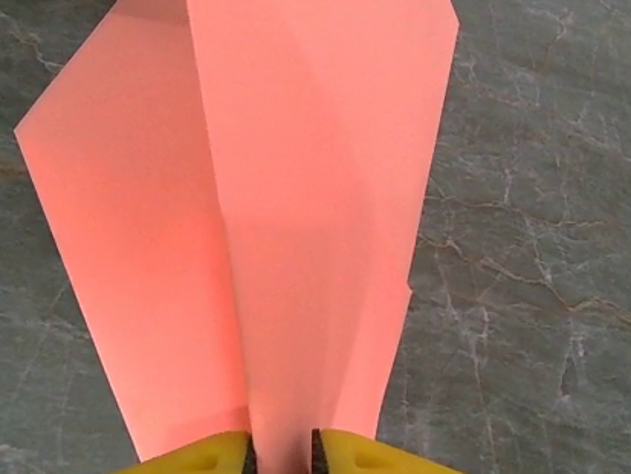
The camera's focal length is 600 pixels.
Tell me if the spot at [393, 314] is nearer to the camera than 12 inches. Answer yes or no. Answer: yes
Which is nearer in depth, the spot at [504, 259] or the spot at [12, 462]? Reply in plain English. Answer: The spot at [12, 462] is closer to the camera.
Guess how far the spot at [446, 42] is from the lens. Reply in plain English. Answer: Around 7.2 inches.
